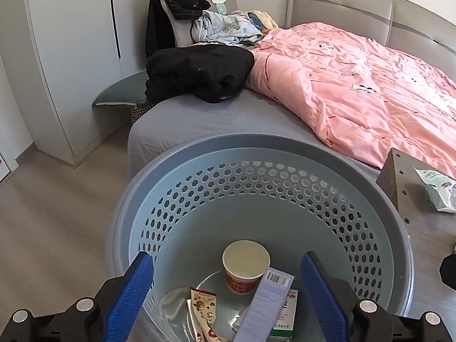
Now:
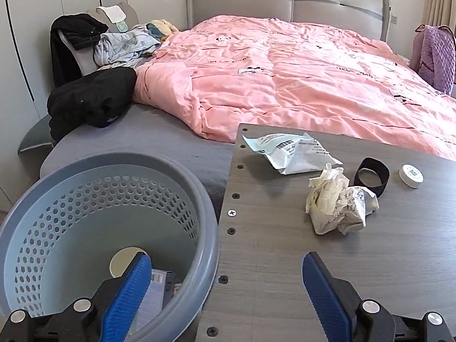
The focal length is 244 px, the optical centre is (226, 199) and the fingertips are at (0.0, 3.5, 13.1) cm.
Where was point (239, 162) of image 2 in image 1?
[403, 188]
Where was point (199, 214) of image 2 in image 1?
[400, 233]
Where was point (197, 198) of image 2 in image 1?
[394, 215]
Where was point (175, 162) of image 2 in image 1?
[359, 170]
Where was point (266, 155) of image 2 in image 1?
[433, 189]
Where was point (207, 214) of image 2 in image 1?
[406, 236]
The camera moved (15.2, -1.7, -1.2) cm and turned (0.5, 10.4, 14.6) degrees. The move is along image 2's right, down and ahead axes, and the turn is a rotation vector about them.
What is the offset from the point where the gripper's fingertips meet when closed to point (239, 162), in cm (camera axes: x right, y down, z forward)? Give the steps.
Match in image 1: (403, 188)
Lens distortion: too large to triangulate
Depth ≈ 30.1 cm
Right of the camera = (x - centre x) · depth / focal length = (239 - 226) · 30.1 / 244 = 1.6 cm
Down from the camera = (y - centre y) · depth / focal length = (162 - 199) · 30.1 / 244 = -4.6 cm
From the fingertips = (right, down, depth) - fingertips = (1.6, -4.6, 30.1) - (0.0, 3.5, 13.1) = (1.6, -8.1, 17.0) cm
If I closed now, would that point be between the fingertips? no
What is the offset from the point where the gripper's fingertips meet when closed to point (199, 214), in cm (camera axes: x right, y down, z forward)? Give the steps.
Match in image 1: (400, 233)
Lens distortion: too large to triangulate
Depth ≈ 21.7 cm
Right of the camera = (x - centre x) · depth / focal length = (199 - 226) · 21.7 / 244 = -2.4 cm
Down from the camera = (y - centre y) · depth / focal length = (214 - 199) · 21.7 / 244 = 1.3 cm
From the fingertips = (right, down, depth) - fingertips = (-2.4, 1.3, 21.7) - (0.0, 3.5, 13.1) = (-2.4, -2.2, 8.6) cm
If I closed now, would that point be between the fingertips? no
